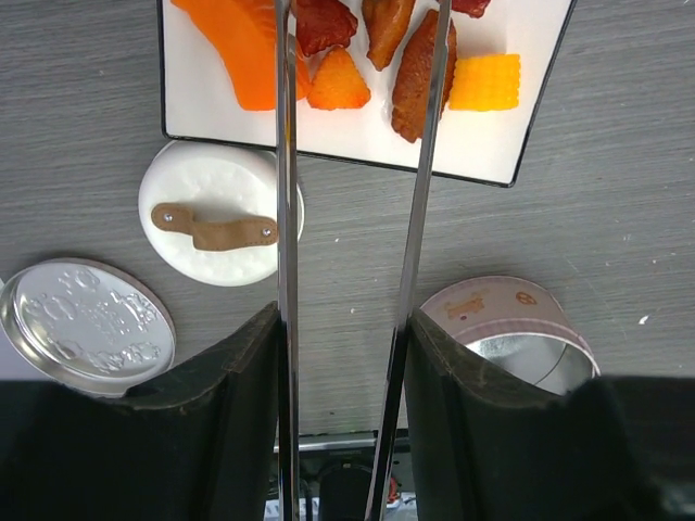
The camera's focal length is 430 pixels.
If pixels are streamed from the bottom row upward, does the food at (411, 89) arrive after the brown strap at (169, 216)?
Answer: Yes
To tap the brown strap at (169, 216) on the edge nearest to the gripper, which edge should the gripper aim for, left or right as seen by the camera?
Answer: Right
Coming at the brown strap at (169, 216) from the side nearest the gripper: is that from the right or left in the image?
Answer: Right
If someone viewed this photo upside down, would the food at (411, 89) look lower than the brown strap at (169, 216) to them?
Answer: Yes
